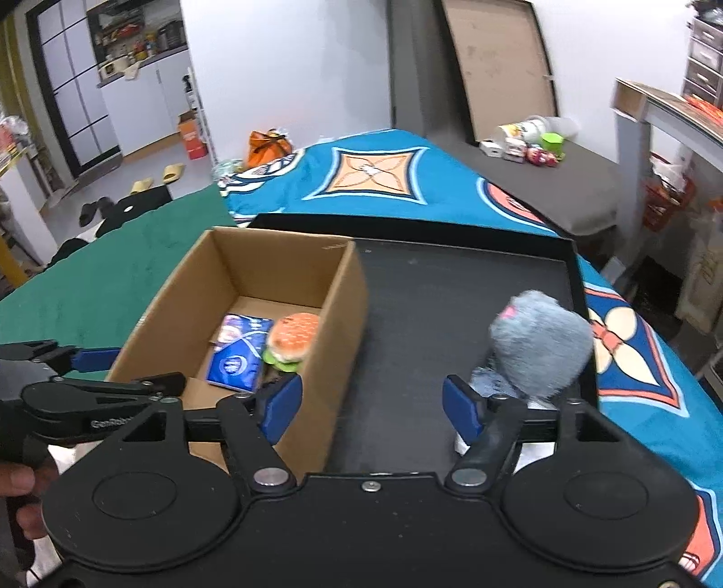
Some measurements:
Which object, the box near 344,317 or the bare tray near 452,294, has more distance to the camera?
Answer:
The bare tray
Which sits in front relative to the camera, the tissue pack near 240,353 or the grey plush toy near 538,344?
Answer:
The grey plush toy
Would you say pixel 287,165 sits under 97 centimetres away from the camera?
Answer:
Yes
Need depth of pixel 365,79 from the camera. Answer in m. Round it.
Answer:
Approx. 1.40 metres
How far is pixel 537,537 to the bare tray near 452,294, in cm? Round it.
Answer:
Approx. 32 centimetres
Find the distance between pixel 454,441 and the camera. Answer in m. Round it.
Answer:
Approx. 0.25 metres
